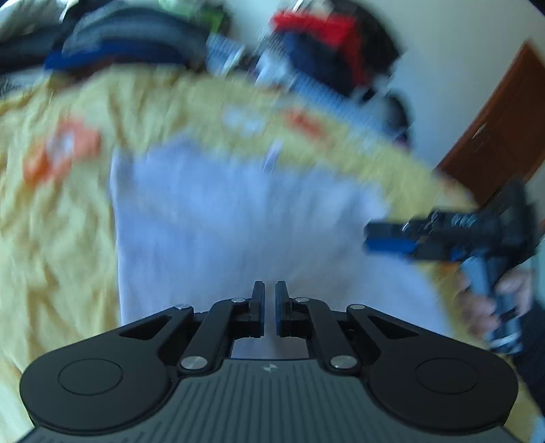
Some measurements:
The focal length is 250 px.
Along the camera's viewing axis, the lilac garment at (245, 224) is 212 millimetres out.
The 3D distance between the point at (185, 276) and the point at (272, 27) comes to 1725 millimetres.
Seen from the camera, of the yellow bedspread at (61, 211) and the point at (108, 41) the further one is the point at (108, 41).
Along the camera's viewing axis, the point at (272, 27) is 1272 millimetres out.
From where the picture was taken, the point at (396, 75) is about 1589 millimetres away.
The point at (185, 276) sits 163 millimetres from the camera.
